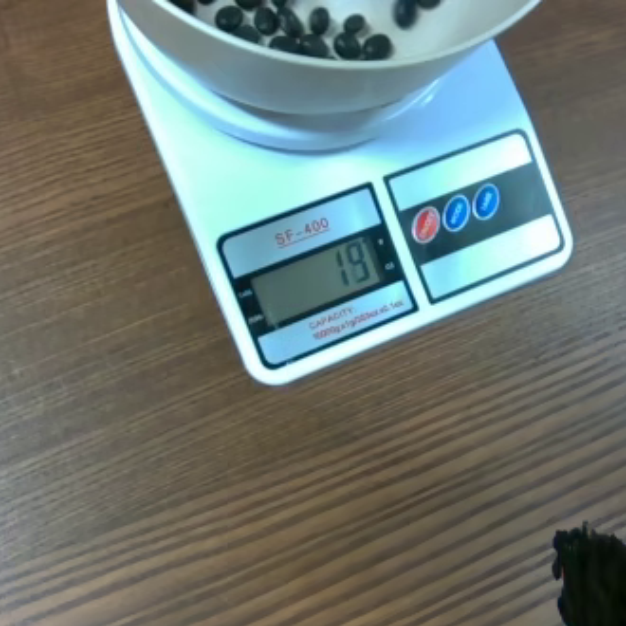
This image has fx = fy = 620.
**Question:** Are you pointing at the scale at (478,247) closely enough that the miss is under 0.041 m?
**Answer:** no

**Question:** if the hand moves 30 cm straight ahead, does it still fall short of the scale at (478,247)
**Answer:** no

